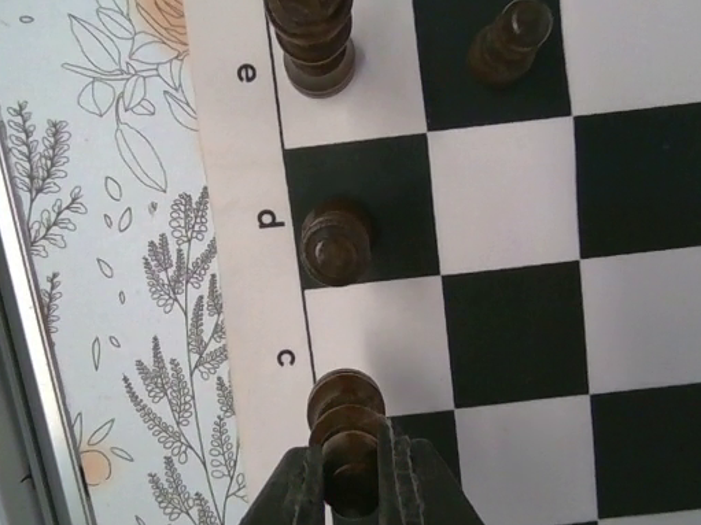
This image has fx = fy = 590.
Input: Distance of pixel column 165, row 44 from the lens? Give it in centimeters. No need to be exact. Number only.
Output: 15
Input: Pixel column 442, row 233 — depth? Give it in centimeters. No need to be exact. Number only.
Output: 15
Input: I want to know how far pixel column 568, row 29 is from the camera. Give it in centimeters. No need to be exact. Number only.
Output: 15
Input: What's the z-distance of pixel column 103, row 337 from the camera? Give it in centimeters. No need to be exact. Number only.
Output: 16
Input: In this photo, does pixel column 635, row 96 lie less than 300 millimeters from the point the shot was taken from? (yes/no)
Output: Yes.
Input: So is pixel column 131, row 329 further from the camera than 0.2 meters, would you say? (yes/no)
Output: No.
